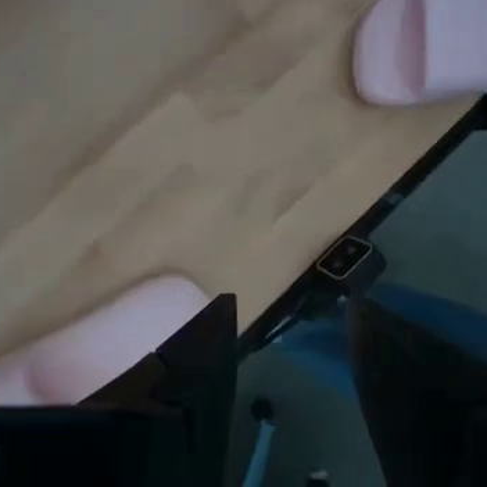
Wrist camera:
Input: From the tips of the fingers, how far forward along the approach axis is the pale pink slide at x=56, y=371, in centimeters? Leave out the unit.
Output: 18.2
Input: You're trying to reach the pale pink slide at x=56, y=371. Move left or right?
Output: left
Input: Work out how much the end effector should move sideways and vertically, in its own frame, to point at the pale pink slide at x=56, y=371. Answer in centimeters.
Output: 15.6 left, 14.8 down
